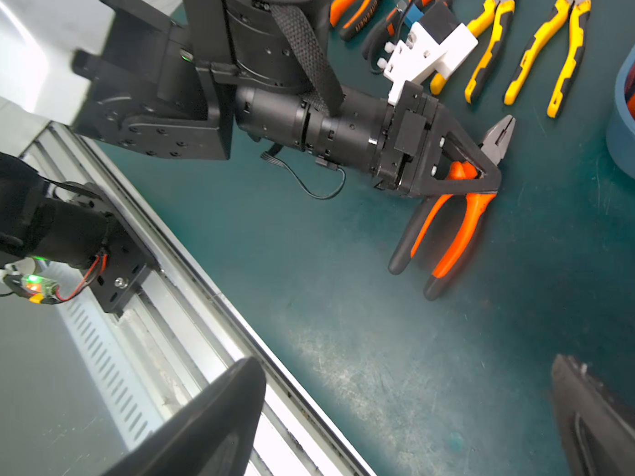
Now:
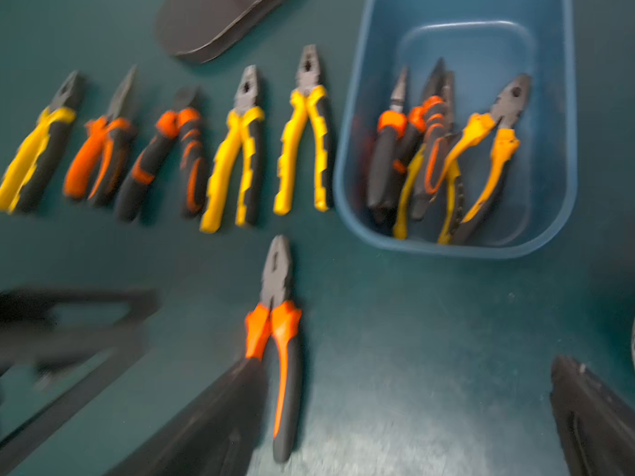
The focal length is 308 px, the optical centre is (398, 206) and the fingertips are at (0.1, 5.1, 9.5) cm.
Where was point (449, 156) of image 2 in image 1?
out of view
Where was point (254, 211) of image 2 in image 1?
[479, 91]
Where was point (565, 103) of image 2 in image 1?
out of view
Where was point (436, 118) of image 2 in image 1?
out of view
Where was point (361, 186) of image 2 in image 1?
[633, 96]
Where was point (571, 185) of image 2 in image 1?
out of view
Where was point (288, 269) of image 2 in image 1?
[505, 150]
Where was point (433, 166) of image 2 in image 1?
out of view
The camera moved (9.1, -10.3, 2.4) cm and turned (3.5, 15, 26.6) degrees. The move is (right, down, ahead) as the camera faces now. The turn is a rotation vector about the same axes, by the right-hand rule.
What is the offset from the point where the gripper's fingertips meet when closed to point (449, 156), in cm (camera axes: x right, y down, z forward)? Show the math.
Same point in image 1: out of view, so can't triangulate
Depth by eye ≈ 25.7 cm
Right of the camera ≈ 4.3 cm
Down from the camera ≈ -3.9 cm
Offset = (right, down, depth) - fingertips = (4.3, -3.9, 25.7) - (0.1, 5.1, 9.5) = (4.2, -9.0, 16.2) cm
Between the fingers? no
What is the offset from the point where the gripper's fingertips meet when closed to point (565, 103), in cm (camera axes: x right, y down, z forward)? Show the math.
Same point in image 1: out of view, so can't triangulate
Depth by eye ≈ 22.0 cm
Right of the camera ≈ 12.0 cm
Down from the camera ≈ -6.8 cm
Offset = (right, down, depth) - fingertips = (12.0, -6.8, 22.0) - (0.1, 5.1, 9.5) = (11.9, -11.9, 12.5) cm
Between the fingers? no
